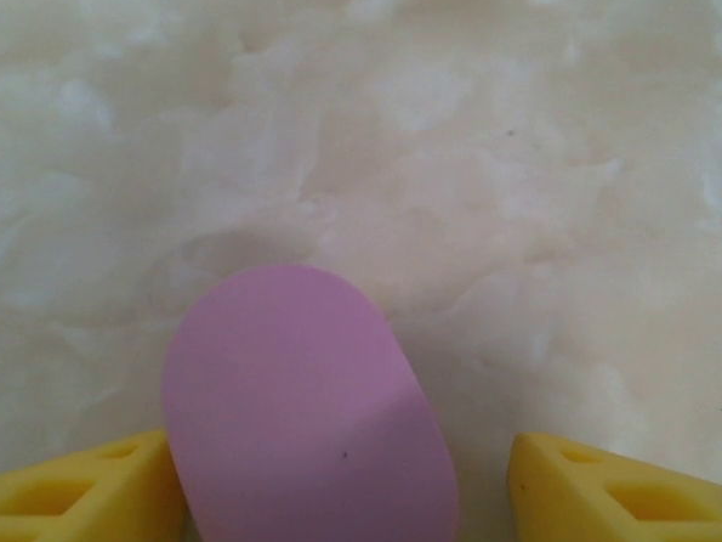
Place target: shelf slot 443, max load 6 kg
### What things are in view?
A rounded pinkish-purple object, yellow gripper fingers, a marbled surface

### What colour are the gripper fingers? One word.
Yellow

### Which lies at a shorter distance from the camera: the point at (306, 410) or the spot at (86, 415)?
the point at (306, 410)

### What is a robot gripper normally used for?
Grasping and holding objects

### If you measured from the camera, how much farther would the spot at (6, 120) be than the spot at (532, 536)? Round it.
about 3 cm

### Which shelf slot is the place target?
Slot 443

